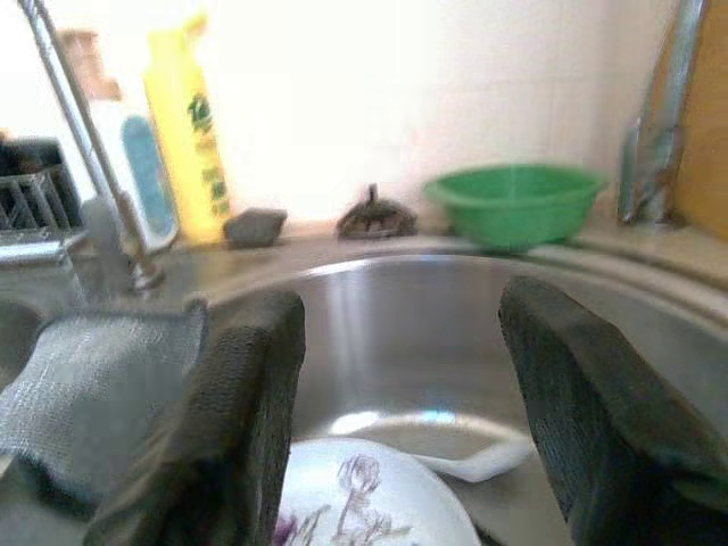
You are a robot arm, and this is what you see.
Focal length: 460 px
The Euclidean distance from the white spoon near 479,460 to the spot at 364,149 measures 0.303 meters.
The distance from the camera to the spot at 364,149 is 0.463 meters.
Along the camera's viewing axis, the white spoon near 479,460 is 0.357 meters out.
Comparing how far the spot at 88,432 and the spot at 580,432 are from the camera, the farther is the spot at 88,432.
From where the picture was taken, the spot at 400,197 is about 0.483 meters away.
